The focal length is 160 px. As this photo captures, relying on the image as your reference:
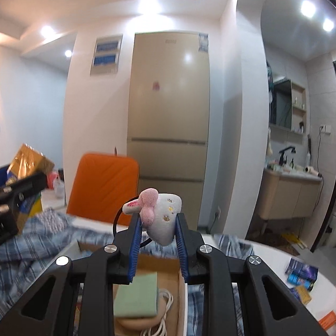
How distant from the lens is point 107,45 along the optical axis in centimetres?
131.5

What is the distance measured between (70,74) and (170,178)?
1.62 m

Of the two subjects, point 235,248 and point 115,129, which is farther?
point 115,129

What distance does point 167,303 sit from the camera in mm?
198

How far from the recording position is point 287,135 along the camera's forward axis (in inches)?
56.62

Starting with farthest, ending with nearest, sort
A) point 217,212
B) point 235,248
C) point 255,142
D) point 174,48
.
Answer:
point 217,212
point 255,142
point 174,48
point 235,248

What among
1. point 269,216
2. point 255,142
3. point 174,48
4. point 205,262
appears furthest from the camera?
point 269,216

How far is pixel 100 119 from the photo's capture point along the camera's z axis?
4.887 feet

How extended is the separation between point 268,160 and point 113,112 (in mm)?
1529

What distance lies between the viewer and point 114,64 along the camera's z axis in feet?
4.49

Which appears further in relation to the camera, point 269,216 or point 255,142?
point 269,216

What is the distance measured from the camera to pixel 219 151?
1545 mm

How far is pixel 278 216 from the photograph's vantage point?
1.17 metres

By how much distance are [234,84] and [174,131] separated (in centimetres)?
70.3

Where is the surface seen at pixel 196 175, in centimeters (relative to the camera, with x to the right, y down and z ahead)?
(18.3, 4.6, 104.8)

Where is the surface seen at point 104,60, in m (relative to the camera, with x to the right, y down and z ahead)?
(-0.647, -1.148, 1.355)

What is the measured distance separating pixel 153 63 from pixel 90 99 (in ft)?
2.92

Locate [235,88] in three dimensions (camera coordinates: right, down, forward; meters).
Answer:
(0.553, -0.648, 1.125)

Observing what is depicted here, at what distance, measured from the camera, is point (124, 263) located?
0.220 ft

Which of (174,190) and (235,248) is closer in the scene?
(235,248)

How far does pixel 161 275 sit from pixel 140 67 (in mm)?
1102

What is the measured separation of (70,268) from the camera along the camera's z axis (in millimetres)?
56

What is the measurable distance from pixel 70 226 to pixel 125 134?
123.7 centimetres
